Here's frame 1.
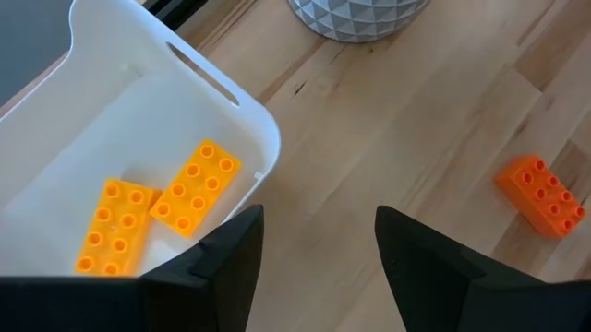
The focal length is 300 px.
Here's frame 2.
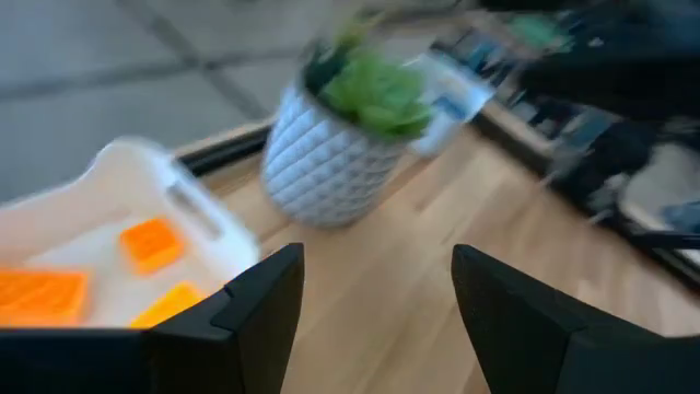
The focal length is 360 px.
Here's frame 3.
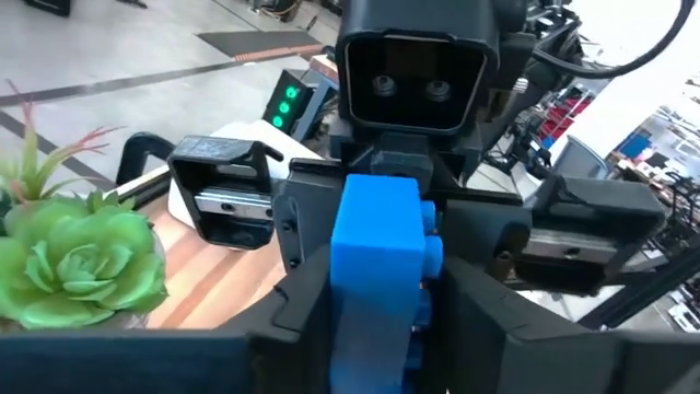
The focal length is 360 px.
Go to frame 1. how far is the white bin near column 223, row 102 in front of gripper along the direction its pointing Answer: 114mm from the fingertips.
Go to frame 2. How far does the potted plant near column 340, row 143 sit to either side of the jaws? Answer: Estimate: 21mm left.
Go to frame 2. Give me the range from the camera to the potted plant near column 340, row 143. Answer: Close to 297mm.
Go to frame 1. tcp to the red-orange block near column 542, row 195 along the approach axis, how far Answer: The red-orange block near column 542, row 195: 120mm.
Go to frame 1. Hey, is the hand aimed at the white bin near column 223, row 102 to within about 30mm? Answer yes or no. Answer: No
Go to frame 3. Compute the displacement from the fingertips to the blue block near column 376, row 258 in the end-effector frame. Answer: Move 5mm left, 17mm up and 28mm back.
